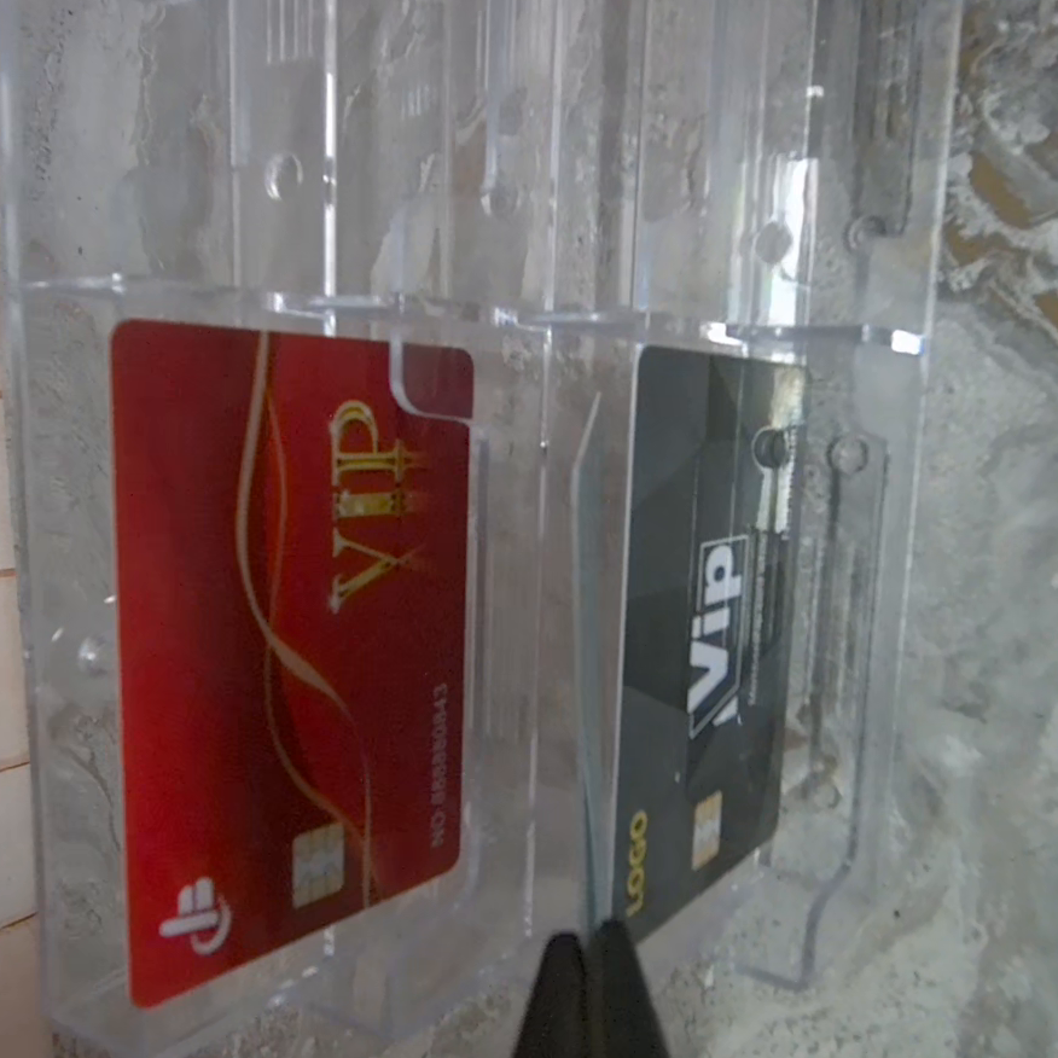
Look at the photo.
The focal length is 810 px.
**Question:** Compared with the red card @ <291, 492>, which side edge of the frame is the black card @ <719, 411> farther from, left or right?
Options: right | left
**Answer:** left

**Question:** Suppose something hits the red card @ <291, 492> on the side opposite the black card @ <719, 411>. Does the red card @ <291, 492> move left or right in the image?
Options: left | right
**Answer:** right

